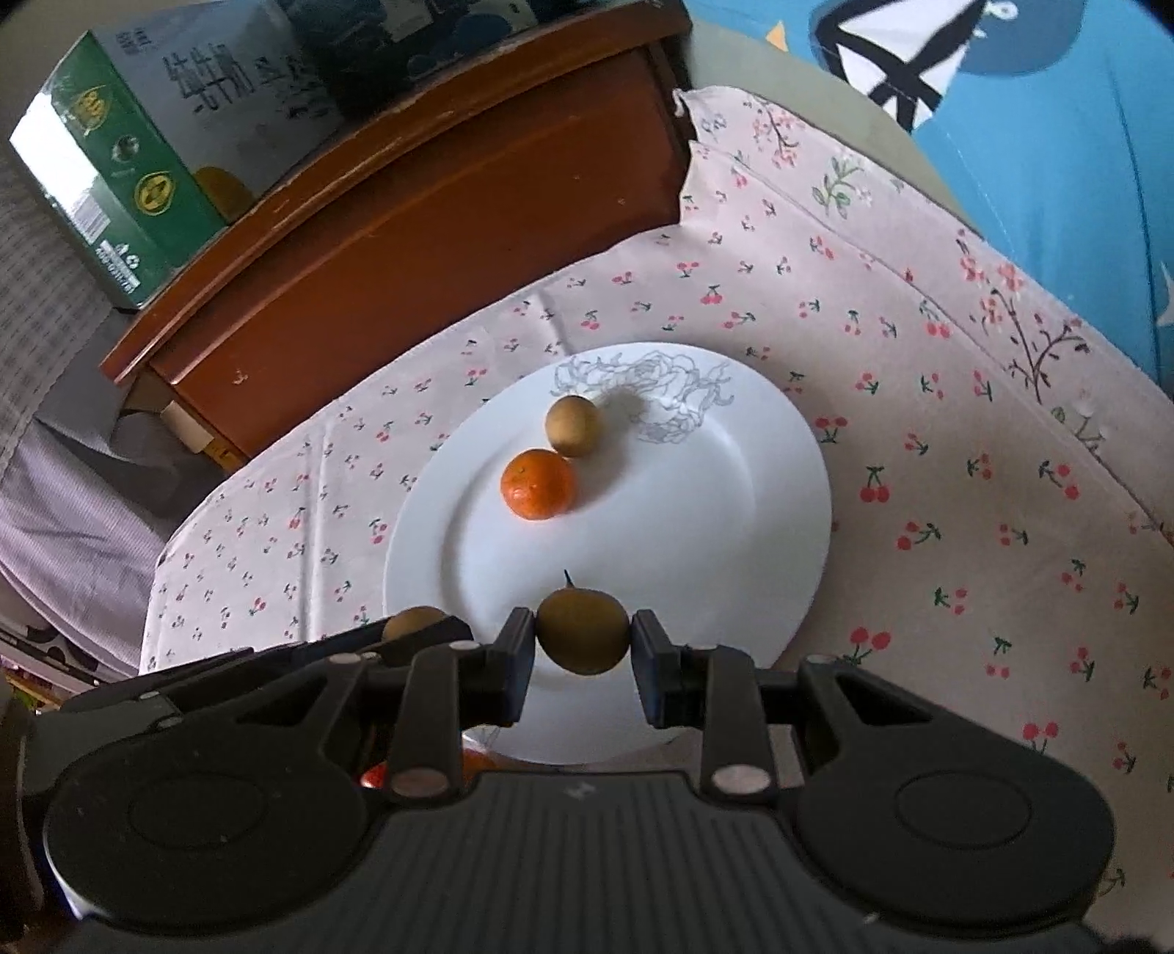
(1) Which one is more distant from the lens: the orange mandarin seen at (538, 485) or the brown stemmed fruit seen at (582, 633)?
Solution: the orange mandarin
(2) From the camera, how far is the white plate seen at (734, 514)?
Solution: 0.209 m
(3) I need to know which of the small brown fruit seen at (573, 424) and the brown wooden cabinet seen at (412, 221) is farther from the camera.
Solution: the brown wooden cabinet
